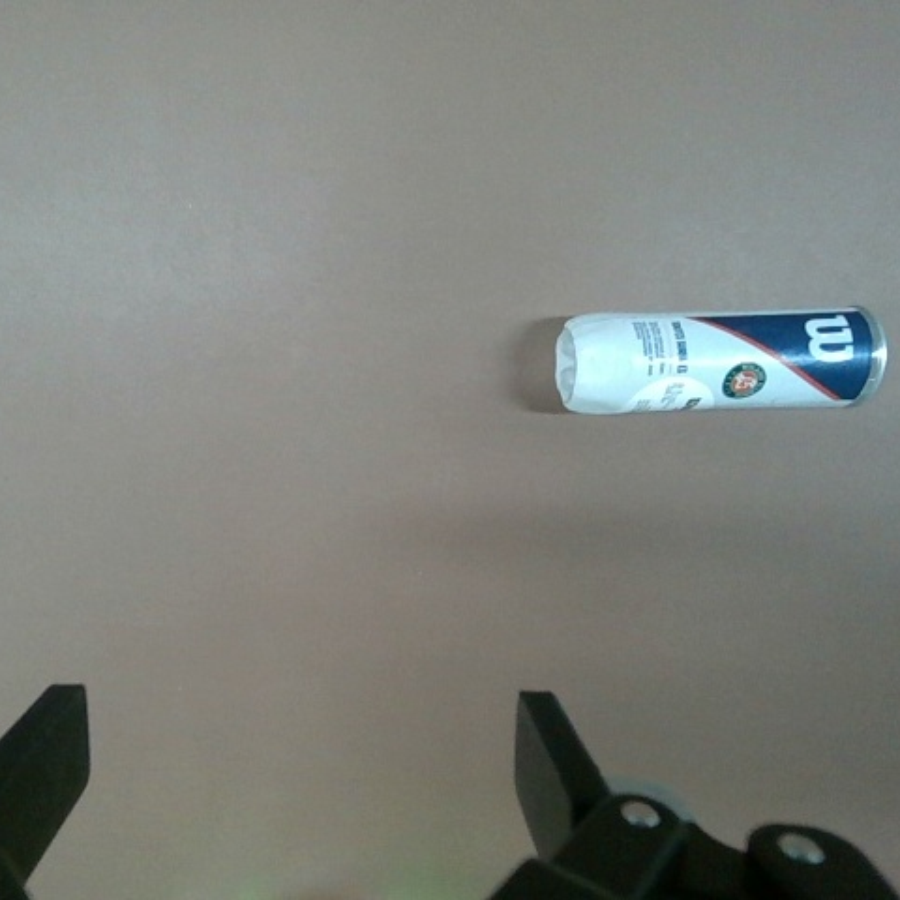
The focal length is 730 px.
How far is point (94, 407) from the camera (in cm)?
59.4
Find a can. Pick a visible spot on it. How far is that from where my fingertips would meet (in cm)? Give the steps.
Where the fingertips would meet: at (303, 732), depth ≈ 16.4 cm
Can: at (790, 357), depth ≈ 50.6 cm
Ahead = object depth − fingertip depth = 50.6 − 16.4 = 34.2 cm
Right of the fingertips ≈ 32.0 cm
Down from the fingertips ≈ -13.3 cm
Distance = √(ahead² + right² + down²) = √(34.2² + 32.0² + (-13.3)²) = 48.7 cm
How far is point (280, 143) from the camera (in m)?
0.56
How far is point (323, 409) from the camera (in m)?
0.59
